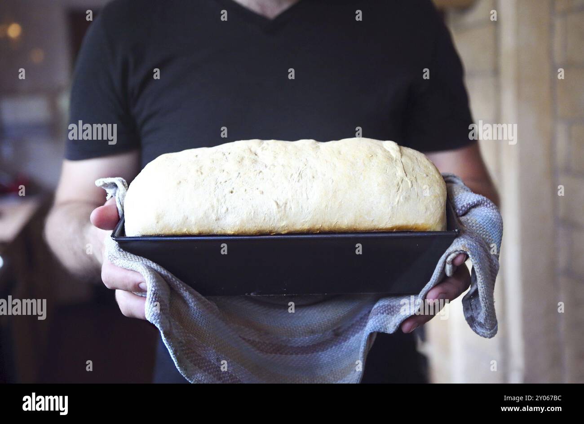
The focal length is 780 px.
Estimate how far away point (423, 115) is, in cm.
92.5
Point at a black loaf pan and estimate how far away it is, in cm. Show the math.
Pixel: (298, 260)
Edges: (111, 237), (436, 260)
Size in the image = sqrt((436 - 111)^2 + (260 - 237)^2) = 326 px
Real size ≈ 27.2 cm
Distance = focal length * real size / size in the image = 780 * 27.2 / 326 = 65.1 cm
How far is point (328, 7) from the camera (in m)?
0.902
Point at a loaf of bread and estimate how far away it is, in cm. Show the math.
Pixel: (288, 189)
Edges: (126, 194), (444, 184)
Size in the image = sqrt((444 - 126)^2 + (194 - 184)^2) = 318 px
Real size ≈ 27.4 cm
Distance = focal length * real size / size in the image = 780 * 27.4 / 318 = 67.2 cm
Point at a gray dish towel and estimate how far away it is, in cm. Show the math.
Pixel: (311, 317)
Edges: (163, 334), (496, 276)
Size in the image = sqrt((496 - 163)^2 + (334 - 276)^2) = 338 px
Real size ≈ 31.5 cm
Distance = focal length * real size / size in the image = 780 * 31.5 / 338 = 72.7 cm
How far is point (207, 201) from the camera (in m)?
0.667
